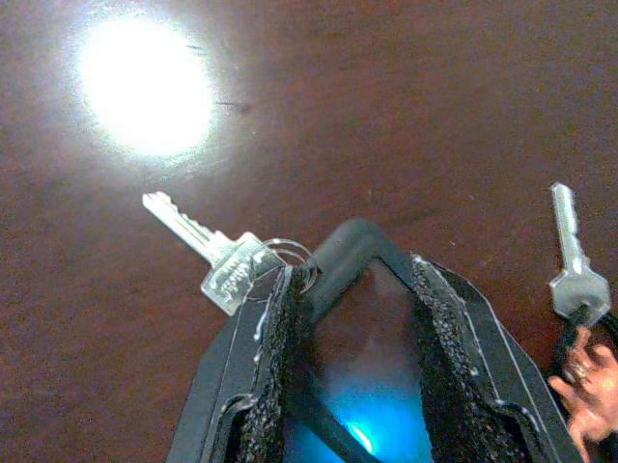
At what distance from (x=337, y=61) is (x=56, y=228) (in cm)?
9.9

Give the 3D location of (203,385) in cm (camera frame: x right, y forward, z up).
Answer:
(-1.9, 6.9, -2.7)

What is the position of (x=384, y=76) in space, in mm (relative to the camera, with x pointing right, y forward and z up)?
(24, 131, 51)

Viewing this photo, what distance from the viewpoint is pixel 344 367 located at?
112 mm

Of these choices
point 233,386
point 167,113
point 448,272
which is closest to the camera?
point 233,386

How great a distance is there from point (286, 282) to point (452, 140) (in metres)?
0.078

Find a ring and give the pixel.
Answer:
[280,239]

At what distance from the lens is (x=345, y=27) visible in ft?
0.429

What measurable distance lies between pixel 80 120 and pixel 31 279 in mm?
47

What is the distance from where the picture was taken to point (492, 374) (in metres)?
0.068

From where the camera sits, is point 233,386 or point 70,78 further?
point 70,78

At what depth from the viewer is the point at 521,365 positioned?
0.070 meters

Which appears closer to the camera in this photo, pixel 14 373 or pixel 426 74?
pixel 14 373

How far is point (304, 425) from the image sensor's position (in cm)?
10.7

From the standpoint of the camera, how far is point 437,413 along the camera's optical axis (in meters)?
0.082

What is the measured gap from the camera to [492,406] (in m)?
0.064

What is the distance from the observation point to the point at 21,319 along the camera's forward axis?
10.6 centimetres

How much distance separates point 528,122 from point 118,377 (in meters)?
0.153
